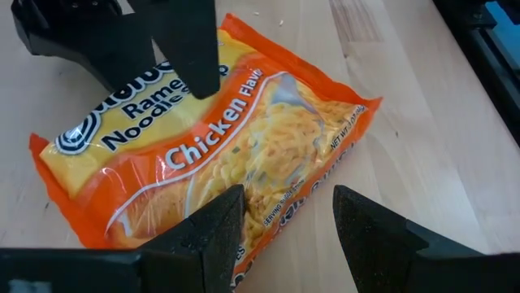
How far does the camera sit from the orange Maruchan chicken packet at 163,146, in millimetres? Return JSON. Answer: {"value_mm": 123}
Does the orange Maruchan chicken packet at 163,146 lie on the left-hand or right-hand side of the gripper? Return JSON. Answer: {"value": "left"}
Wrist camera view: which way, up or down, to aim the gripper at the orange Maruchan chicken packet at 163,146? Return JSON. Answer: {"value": "up"}
